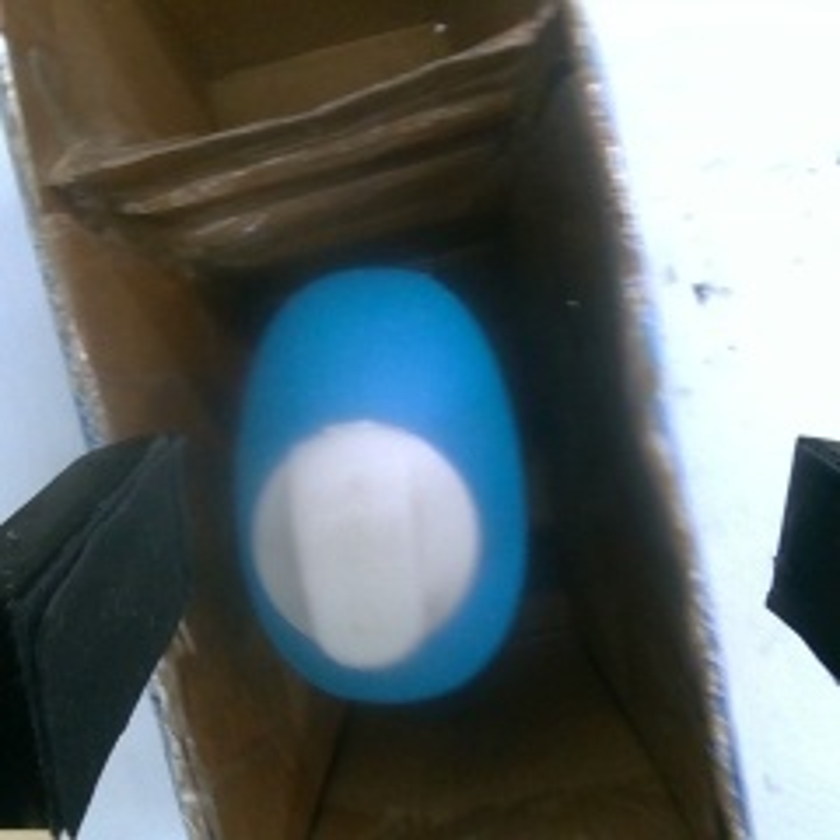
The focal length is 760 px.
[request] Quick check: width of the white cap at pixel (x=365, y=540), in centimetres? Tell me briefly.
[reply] Probably around 3 cm.
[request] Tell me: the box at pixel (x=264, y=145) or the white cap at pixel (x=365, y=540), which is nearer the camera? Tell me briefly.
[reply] Should be the white cap.
